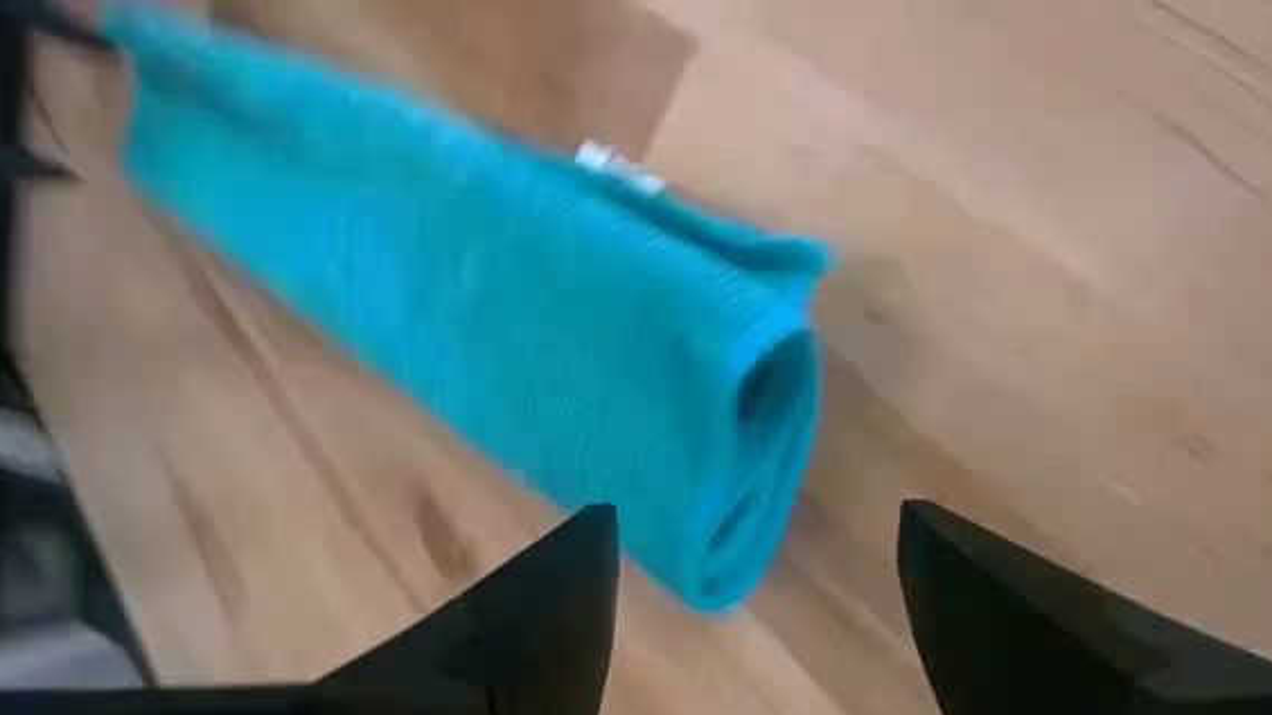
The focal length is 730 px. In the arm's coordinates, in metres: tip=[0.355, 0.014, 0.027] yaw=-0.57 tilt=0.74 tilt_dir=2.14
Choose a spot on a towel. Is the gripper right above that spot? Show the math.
Towel: pixel (576, 312)
Going straight down, the gripper lands at: (869, 500)
Error right in the image ≈ -0.057 m
Error up in the image ≈ 0.035 m
Image right, in the arm's axes = (cos(yaw), sin(yaw)) = (cos(-0.57), sin(-0.57)) = (0.842, -0.540)
Image up, in the arm's axes = (-sin(yaw), cos(yaw)) = (0.540, 0.842)
Move = error right × image right + error up × image up = -0.057 × (0.842, -0.540) + 0.035 × (0.540, 0.842) = (-0.029, 0.060) m
Goal = tip + move = (0.355, 0.014) + (-0.029, 0.060) = (0.326, 0.074) m
Length of the move = √((-0.029)² + 0.060²) = 0.067 m
Lined up (within 0.02 m)? 0.067 ≥ 0.02, so no
